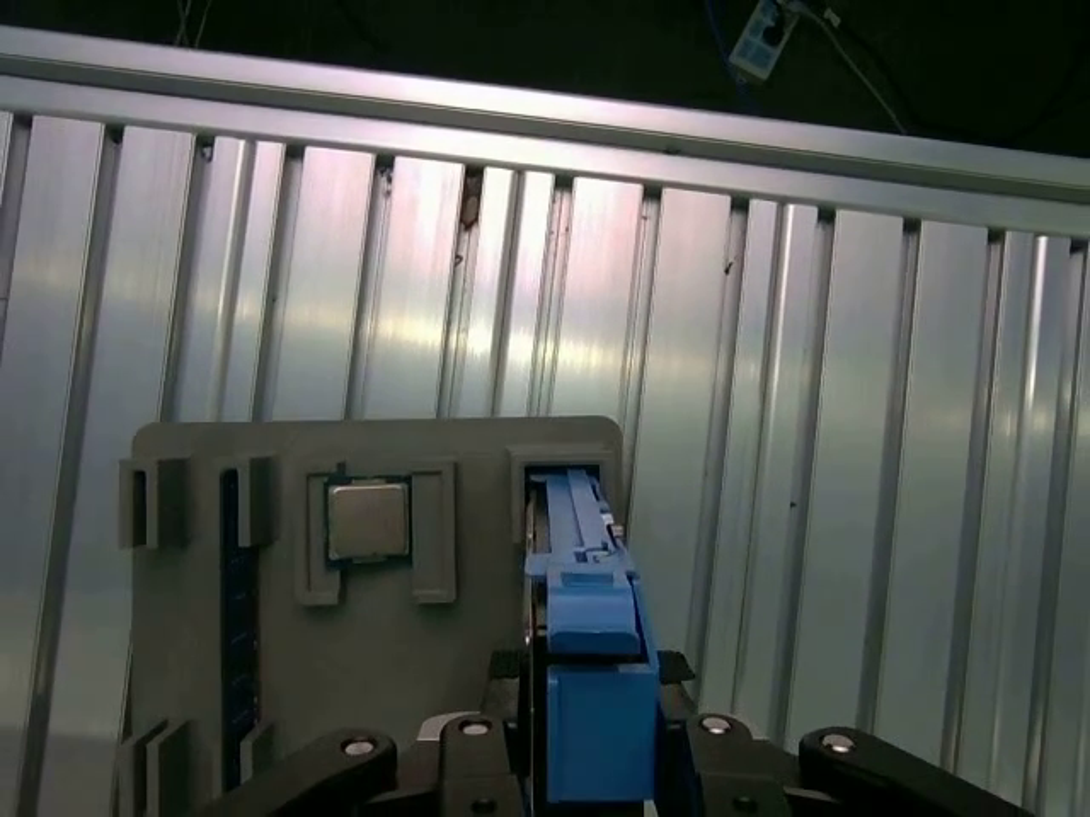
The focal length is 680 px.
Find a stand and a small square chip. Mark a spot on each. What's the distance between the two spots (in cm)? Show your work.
Stand: at (206, 460), depth ≈ 28.3 cm
Small square chip: at (367, 521), depth ≈ 27.7 cm
Difference in the image plane ≈ 7.4 cm
Depth difference = 28.3 - 27.7 = 0.6 cm
Total distance = √(difference in the image plane² + depth difference²) = √(7.4² + 0.6²) = 7.4 cm
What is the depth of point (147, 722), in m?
0.280
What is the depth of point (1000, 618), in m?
0.302
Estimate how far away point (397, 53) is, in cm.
115.0
